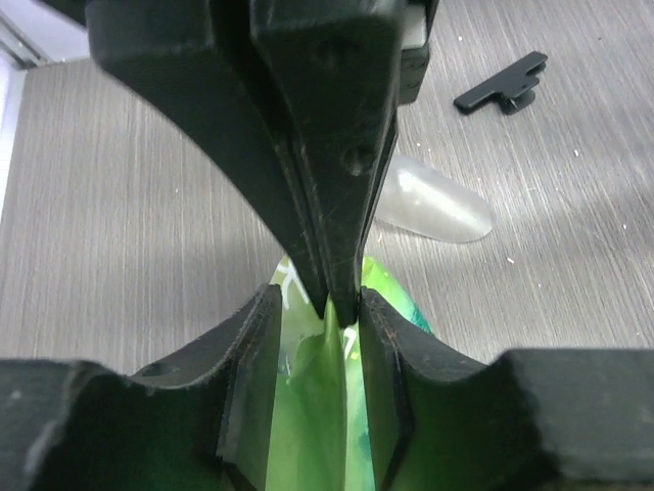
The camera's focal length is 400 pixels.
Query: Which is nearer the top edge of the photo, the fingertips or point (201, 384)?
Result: The fingertips.
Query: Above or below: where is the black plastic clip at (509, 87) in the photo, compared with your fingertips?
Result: Above.
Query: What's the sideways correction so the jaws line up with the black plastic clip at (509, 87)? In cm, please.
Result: Right 17.8 cm.
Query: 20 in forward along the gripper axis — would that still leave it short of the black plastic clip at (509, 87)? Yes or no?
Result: No.
